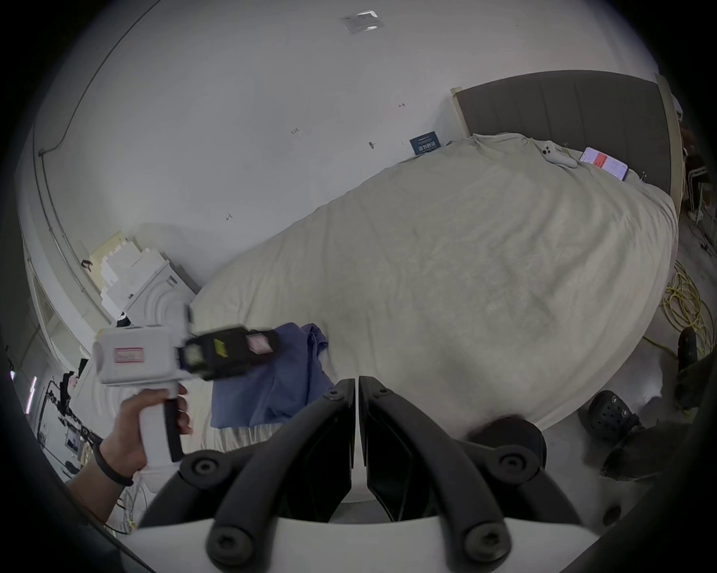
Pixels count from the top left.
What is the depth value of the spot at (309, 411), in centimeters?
7.1 centimeters or so.
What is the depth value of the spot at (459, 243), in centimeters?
35.6 centimeters or so.
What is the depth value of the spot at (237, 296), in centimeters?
67.7 centimeters or so.
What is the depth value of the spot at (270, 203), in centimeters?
116.2 centimeters or so.
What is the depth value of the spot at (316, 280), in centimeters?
49.2 centimeters or so.
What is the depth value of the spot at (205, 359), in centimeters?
16.1 centimeters or so.
